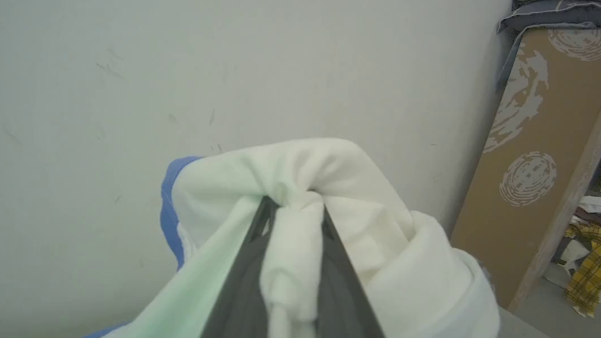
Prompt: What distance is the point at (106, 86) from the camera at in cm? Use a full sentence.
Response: The distance from the camera to the point at (106, 86) is 38.5 centimetres.

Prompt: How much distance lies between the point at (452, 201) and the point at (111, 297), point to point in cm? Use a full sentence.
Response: The point at (452, 201) and the point at (111, 297) sit about 110.1 centimetres from each other.

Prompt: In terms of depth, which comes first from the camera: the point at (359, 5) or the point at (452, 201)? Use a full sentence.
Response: Comparing the point at (359, 5) with the point at (452, 201), the nearer to the camera is the point at (359, 5).

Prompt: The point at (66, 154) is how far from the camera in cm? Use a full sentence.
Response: The depth of the point at (66, 154) is 38.6 centimetres.

